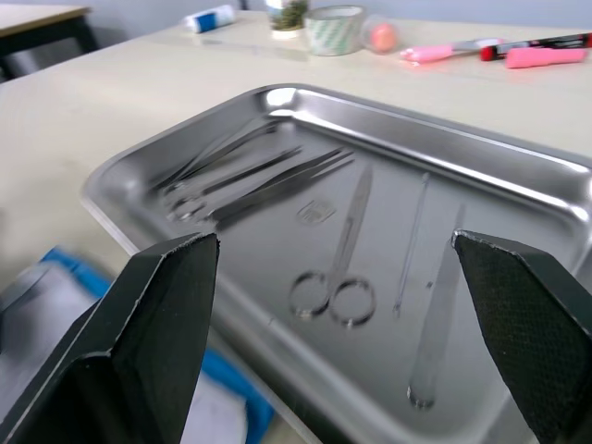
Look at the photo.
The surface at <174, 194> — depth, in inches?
10.9 in
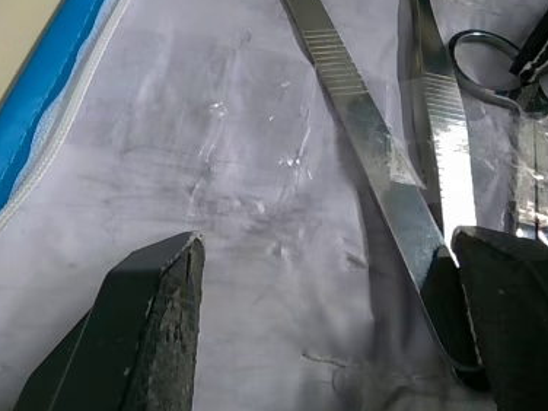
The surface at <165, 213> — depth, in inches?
4.3 in
